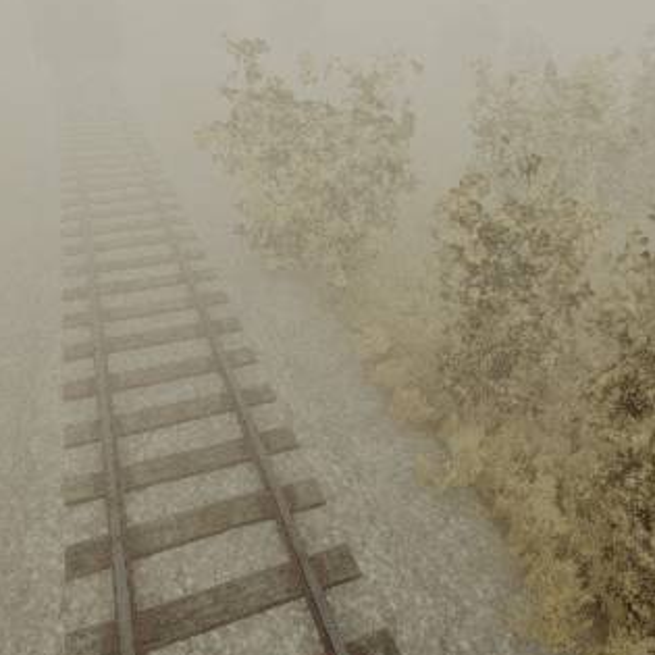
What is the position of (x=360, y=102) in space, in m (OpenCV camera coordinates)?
(0.66, -4.05, 11.99)

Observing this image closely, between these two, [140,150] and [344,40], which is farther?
[344,40]

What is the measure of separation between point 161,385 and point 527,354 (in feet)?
16.2

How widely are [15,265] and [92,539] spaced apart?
27.1 feet

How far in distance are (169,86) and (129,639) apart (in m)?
29.6

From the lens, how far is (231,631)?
234 inches

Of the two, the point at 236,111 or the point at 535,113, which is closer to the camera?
the point at 236,111

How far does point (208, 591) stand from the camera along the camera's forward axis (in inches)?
247

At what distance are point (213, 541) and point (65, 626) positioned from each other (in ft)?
4.58

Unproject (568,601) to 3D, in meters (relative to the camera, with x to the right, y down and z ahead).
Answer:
(2.03, 2.29, 5.34)

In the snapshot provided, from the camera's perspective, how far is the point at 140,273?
1276 cm

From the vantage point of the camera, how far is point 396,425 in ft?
28.5

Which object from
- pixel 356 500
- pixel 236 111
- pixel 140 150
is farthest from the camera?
pixel 140 150

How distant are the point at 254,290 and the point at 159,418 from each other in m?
4.20

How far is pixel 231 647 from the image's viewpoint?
581cm

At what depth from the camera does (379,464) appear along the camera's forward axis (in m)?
7.95

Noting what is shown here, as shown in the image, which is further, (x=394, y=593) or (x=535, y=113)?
(x=535, y=113)

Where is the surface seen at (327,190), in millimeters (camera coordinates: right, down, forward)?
(69, -2414, 11781)

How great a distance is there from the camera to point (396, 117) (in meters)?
26.9

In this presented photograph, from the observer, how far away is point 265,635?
5.88m

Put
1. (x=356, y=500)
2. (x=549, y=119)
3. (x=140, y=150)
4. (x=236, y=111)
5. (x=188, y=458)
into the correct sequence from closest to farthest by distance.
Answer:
(x=356, y=500), (x=188, y=458), (x=236, y=111), (x=549, y=119), (x=140, y=150)

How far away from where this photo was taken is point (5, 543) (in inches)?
286
